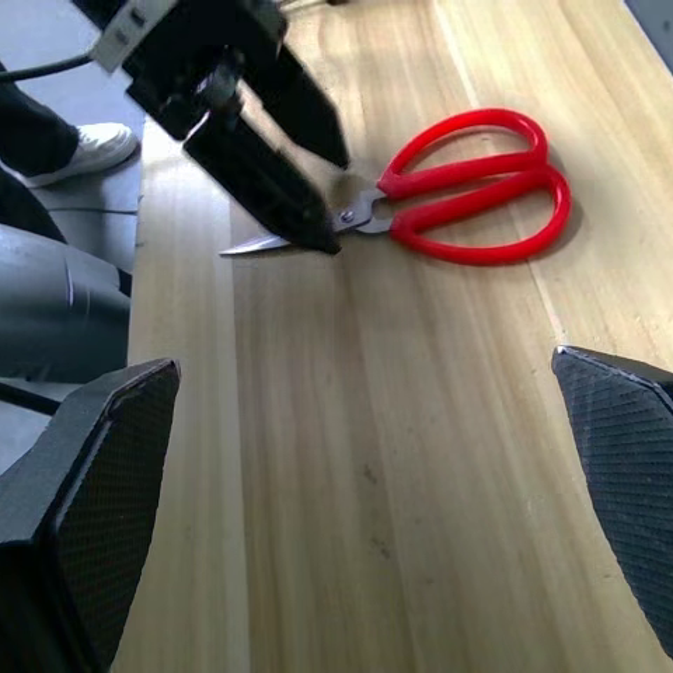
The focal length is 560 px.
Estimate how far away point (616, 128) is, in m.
0.272
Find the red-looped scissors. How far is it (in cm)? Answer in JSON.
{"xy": [526, 171], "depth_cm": 26.0}
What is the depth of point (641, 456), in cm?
7.7
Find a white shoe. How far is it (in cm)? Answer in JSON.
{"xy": [105, 146], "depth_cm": 131.4}
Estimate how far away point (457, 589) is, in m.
0.191
